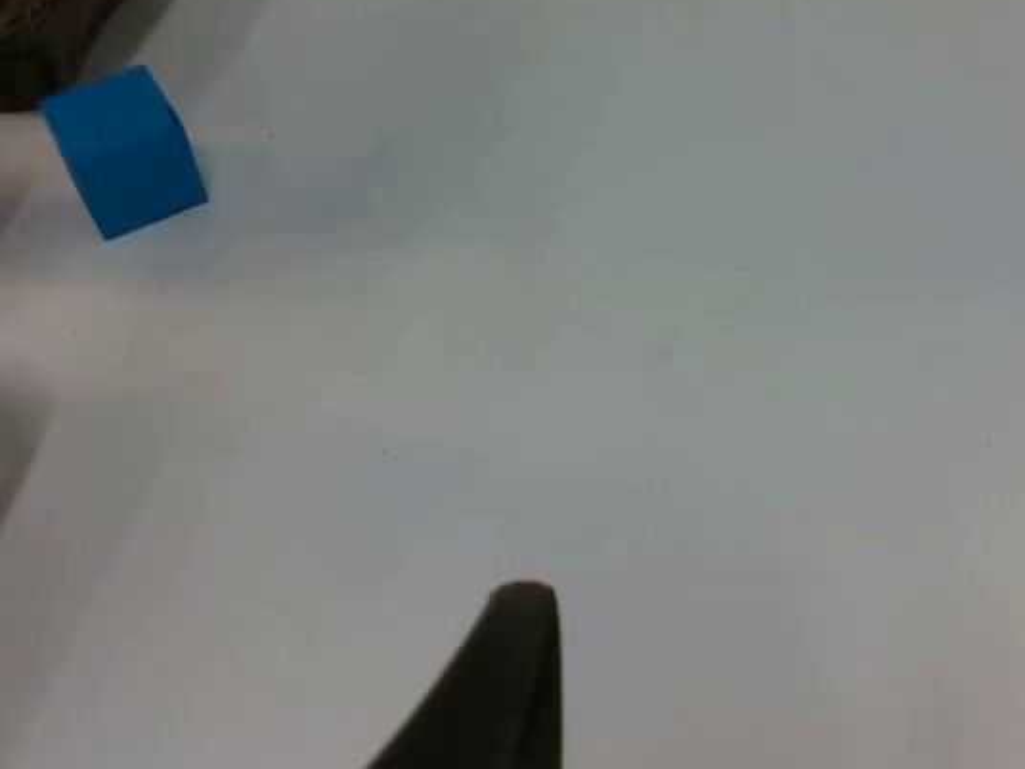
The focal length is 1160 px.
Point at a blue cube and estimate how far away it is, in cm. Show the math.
Position in the image: (127, 152)
Endpoints: (97, 80), (154, 222)
Size in the image = sqrt((154 - 97)^2 + (222 - 80)^2) = 153 px
Physical size ≈ 6.7 cm
Distance = focal length * physical size / size in the image = 1160 * 6.7 / 153 = 50.8 cm
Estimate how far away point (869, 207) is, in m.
0.550
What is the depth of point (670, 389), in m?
0.480
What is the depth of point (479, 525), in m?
0.438
